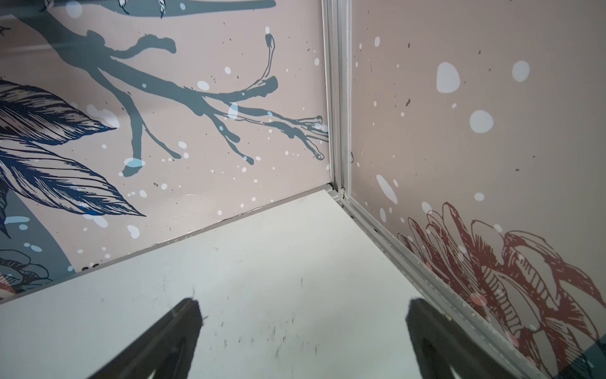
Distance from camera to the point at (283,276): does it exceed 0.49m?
No
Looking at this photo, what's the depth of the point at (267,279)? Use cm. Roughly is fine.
33cm
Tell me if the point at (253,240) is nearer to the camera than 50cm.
Yes
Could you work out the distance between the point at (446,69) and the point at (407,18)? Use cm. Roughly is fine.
9cm
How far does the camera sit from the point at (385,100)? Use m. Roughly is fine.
0.35m
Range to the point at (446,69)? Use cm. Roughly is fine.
25cm
